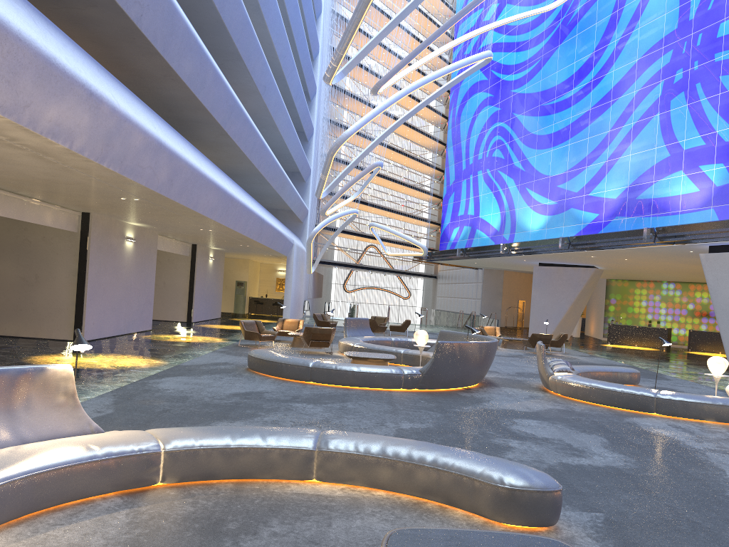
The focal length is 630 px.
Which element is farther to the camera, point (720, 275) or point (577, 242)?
point (577, 242)

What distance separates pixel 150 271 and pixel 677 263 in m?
22.1

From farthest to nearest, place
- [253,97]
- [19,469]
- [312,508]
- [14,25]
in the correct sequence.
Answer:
[253,97], [14,25], [312,508], [19,469]

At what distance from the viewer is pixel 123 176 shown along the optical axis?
1053 centimetres

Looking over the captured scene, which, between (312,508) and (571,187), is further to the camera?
(571,187)

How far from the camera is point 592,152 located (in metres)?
27.6

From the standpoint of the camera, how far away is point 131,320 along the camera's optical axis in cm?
2014

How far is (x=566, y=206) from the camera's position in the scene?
29.2 m

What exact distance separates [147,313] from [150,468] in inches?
682

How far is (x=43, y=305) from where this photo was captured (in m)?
16.8

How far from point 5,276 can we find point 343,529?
1539 cm

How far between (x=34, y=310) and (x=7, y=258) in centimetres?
156

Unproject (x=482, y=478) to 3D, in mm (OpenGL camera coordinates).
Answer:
(958, -1494, -5128)

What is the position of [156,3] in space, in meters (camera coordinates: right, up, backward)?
(-3.54, 4.96, -10.73)

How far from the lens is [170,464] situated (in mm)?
5386

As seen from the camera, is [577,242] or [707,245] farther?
[577,242]

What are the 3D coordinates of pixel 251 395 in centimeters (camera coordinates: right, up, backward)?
(-184, -164, -1029)

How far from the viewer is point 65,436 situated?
5.36 metres

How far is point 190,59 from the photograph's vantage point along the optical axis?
42.8 feet

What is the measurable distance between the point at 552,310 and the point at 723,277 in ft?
43.0

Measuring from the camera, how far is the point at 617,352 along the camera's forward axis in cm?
2711

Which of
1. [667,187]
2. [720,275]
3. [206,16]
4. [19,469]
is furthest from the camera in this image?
[667,187]

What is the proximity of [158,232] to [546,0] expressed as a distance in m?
22.9
